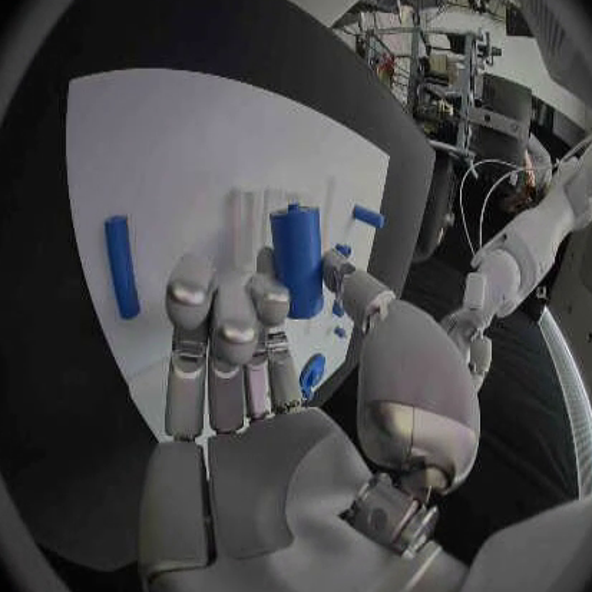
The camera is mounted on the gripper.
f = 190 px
- lens-to-spot at pixel (148, 184) distance: 3.6 inches.
- deeper object, the spot at pixel (187, 215) vs the spot at pixel (330, 323): The spot at pixel (330, 323).
- relative depth the spot at pixel (414, 162) wrt the spot at pixel (393, 134): 4.3 inches.
- the spot at pixel (248, 189) camera depth: 5.6 inches.
- the spot at pixel (241, 146) depth from viewpoint: 4.9 inches.
- measured distance the spot at pixel (393, 134) to the spot at pixel (248, 189): 11.1 inches.
